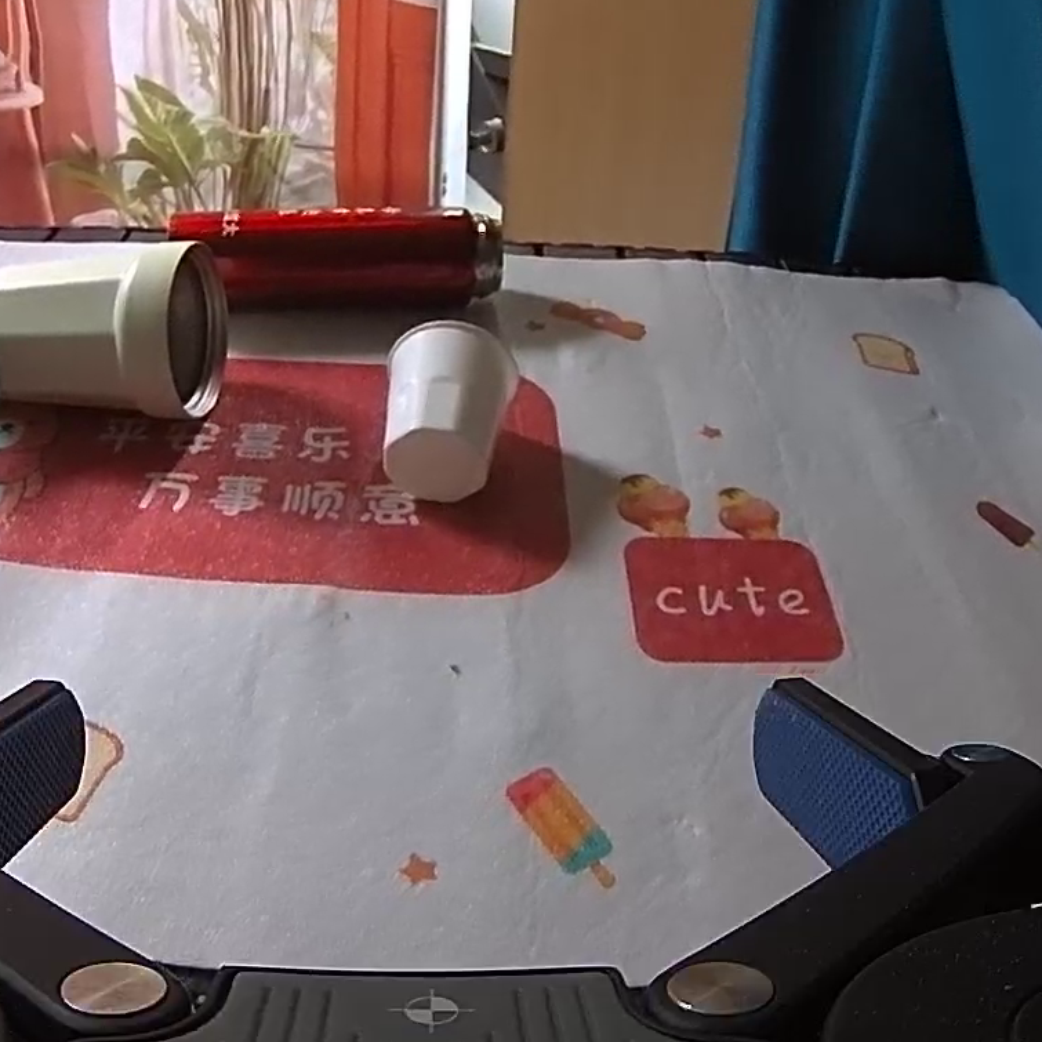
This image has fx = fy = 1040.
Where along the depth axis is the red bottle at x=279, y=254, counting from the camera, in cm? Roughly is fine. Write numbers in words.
fifty-nine centimetres
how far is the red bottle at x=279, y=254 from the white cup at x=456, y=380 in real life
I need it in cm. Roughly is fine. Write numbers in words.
seventeen centimetres
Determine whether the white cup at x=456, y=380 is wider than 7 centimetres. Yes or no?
no
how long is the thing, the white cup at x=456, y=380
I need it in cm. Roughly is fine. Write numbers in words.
nine centimetres
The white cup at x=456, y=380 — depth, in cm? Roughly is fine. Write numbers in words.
forty-seven centimetres
